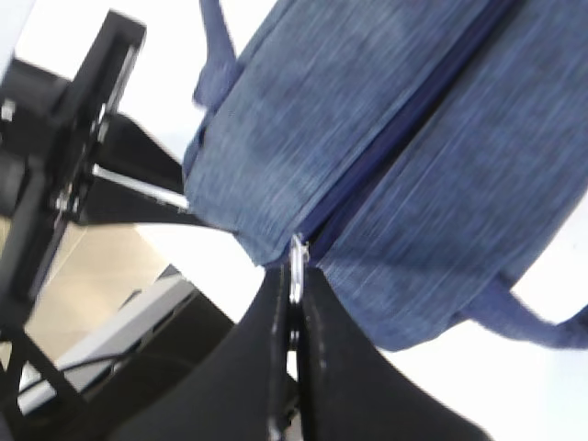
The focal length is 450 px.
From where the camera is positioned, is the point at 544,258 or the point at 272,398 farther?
the point at 544,258

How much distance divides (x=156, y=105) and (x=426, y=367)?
0.293 m

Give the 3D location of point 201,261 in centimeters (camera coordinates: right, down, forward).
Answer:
(-7.6, 4.6, 36.2)

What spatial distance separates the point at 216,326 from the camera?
849mm

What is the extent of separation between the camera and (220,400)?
2.54 inches

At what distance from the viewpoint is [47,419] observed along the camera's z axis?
55.3cm

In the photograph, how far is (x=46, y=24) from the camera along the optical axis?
0.405 meters

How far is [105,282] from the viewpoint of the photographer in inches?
49.01

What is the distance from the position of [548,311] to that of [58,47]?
44.3cm

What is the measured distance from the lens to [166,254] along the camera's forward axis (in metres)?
0.369

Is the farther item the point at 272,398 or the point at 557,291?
the point at 557,291

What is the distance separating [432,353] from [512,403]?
59 mm

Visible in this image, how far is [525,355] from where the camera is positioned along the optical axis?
0.304 metres

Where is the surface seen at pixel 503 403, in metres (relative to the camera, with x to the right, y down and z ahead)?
(0.140, 0.135, 0.307)

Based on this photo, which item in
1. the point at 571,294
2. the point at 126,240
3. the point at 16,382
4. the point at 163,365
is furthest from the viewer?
the point at 126,240

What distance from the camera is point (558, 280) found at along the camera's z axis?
300mm

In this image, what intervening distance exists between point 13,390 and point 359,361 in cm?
53.8
